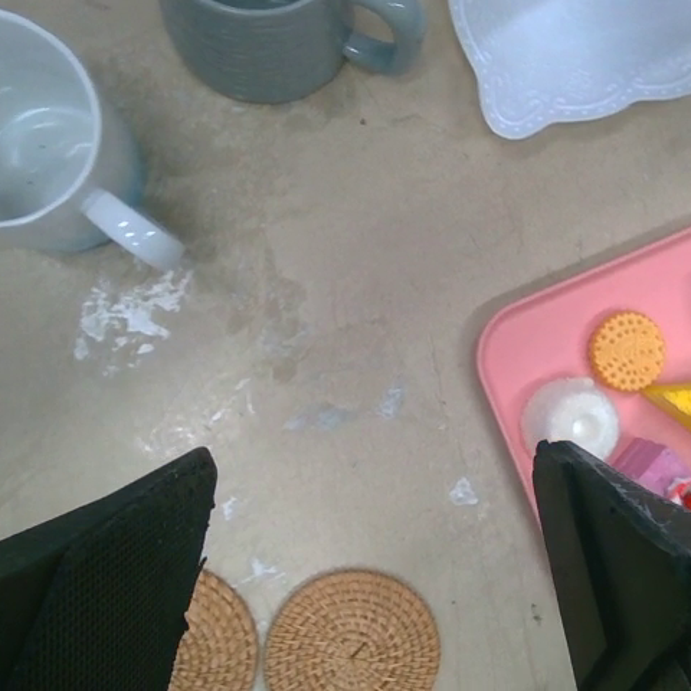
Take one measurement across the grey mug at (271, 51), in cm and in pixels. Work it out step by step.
Physical size: about 12.1 cm
Endpoints: (179, 51), (418, 51)
Size in the image = 418 - 179 = 239 px
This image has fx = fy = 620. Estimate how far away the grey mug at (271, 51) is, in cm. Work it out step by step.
Depth = focal length * physical size / size in the image = 620 * 12.1 / 239 = 31.4 cm
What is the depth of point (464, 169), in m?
0.363
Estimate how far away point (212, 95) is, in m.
0.337
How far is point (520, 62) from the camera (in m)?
0.360
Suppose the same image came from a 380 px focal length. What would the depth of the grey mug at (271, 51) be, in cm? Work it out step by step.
Depth = focal length * physical size / size in the image = 380 * 12.1 / 239 = 19.2 cm
